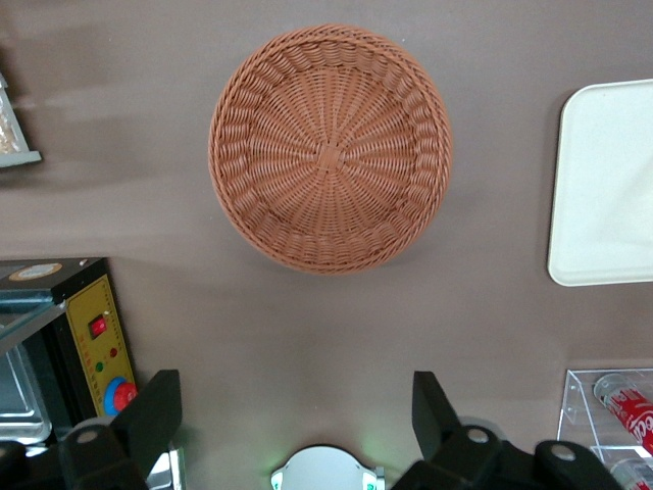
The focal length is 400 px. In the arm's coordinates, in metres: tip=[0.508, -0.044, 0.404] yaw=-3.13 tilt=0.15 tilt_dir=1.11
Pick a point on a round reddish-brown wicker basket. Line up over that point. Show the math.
Round reddish-brown wicker basket: pixel (330, 142)
Spot straight below the gripper: (338, 203)
Offset right in the image ≈ -0.010 m
Offset up in the image ≈ 0.080 m
Image right, in the arm's axes = (cos(yaw), sin(yaw)) = (cos(-3.13), sin(-3.13)) = (-1.000, -0.012)
Image up, in the arm's axes = (-sin(yaw), cos(yaw)) = (0.012, -1.000)
Move = offset right × image right + offset up × image up = -0.010 × (-1.000, -0.012) + 0.080 × (0.012, -1.000) = (0.011, -0.080) m
Target = tip + move = (0.508, -0.044) + (0.011, -0.080) = (0.519, -0.124) m
Distance to move = √(0.011² + (-0.080)²) = 0.081 m
Lined up before moving (within 0.02 m)? 0.081 ≥ 0.02, so no
